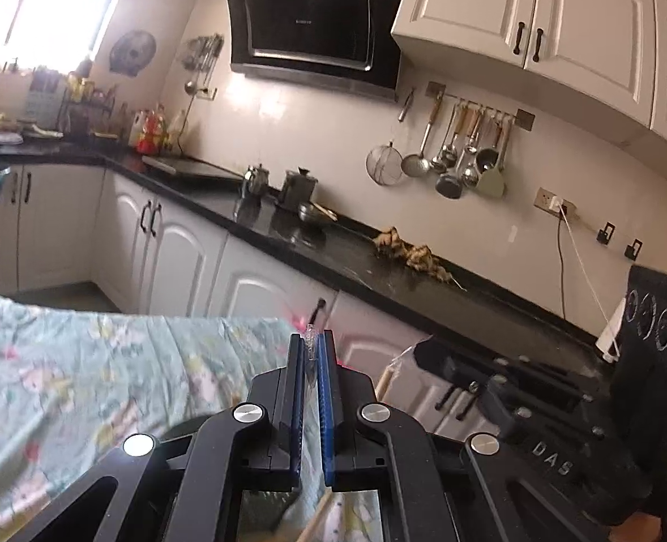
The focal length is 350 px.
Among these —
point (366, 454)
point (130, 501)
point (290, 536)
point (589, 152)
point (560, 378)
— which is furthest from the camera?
point (589, 152)

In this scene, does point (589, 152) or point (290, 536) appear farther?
point (589, 152)

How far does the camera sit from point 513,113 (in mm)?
1100

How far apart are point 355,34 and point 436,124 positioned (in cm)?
47.3

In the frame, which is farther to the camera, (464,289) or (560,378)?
(464,289)

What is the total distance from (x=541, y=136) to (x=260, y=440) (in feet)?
4.547

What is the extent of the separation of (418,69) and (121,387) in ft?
4.708

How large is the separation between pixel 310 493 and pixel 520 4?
4.447 feet

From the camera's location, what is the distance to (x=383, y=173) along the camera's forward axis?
1.323m

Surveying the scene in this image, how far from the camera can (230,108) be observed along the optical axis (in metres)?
1.633

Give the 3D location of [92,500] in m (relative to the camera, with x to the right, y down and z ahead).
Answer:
(-0.048, 0.047, 0.046)

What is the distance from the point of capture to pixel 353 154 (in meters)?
1.391

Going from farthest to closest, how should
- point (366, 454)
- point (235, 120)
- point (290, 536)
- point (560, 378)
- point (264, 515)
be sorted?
1. point (235, 120)
2. point (290, 536)
3. point (264, 515)
4. point (560, 378)
5. point (366, 454)

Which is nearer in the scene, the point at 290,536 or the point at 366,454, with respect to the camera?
the point at 366,454

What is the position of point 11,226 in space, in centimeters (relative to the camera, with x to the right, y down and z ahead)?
(-129.2, -17.3, 95.0)

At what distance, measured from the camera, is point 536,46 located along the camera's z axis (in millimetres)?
757

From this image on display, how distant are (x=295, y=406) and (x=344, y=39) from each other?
1.434m

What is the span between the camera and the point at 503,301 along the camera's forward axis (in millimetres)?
1194

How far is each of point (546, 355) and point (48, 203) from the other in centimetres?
185.2

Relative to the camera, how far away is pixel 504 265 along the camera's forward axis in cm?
120.3

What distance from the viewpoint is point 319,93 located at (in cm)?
141.9

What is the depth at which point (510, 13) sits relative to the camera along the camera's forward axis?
30.33 inches

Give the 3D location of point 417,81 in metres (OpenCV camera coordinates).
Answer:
(0.352, -0.756, 1.235)
